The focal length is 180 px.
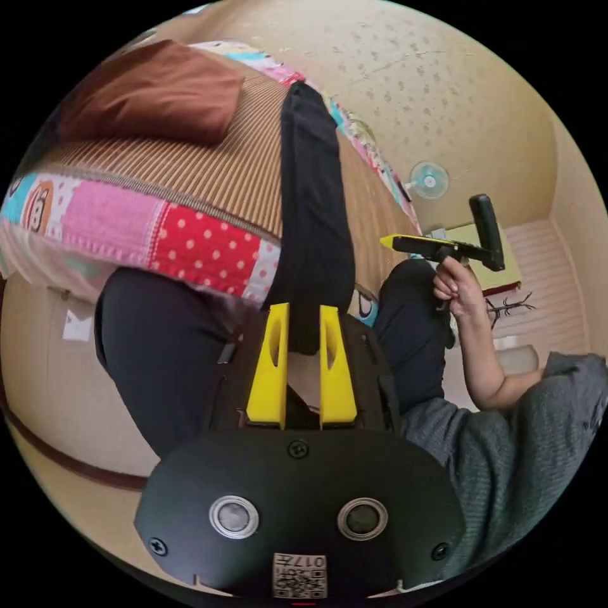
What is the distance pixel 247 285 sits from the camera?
0.219 meters

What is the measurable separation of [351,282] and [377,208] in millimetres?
456

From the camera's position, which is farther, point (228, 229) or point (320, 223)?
point (320, 223)

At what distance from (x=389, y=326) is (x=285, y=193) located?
341mm

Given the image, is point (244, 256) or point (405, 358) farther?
point (405, 358)

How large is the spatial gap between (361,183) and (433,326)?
0.553 meters

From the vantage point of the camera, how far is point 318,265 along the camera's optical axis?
0.904 feet

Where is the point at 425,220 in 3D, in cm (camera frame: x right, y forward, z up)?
(150.4, 177.7, 112.5)

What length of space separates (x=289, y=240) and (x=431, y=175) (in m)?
1.687

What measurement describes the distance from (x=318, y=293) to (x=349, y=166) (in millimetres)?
565

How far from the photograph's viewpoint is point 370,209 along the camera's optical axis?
53.1 centimetres

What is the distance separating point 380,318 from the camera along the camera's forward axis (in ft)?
1.335

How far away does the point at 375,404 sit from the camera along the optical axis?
64mm

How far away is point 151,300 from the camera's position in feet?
0.470

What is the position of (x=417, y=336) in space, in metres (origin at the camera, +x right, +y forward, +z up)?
(0.242, 0.344, -0.058)

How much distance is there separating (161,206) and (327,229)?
0.267 meters

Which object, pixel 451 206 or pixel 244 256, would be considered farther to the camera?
pixel 451 206

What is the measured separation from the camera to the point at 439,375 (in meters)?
0.336

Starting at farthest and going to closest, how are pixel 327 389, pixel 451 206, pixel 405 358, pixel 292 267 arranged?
1. pixel 451 206
2. pixel 405 358
3. pixel 292 267
4. pixel 327 389

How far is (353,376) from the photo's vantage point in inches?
2.99

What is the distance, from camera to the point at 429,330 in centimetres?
33.9

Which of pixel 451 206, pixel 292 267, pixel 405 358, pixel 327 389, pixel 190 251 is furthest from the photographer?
pixel 451 206

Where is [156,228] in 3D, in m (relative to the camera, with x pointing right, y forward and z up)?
(-0.152, 0.132, 0.082)
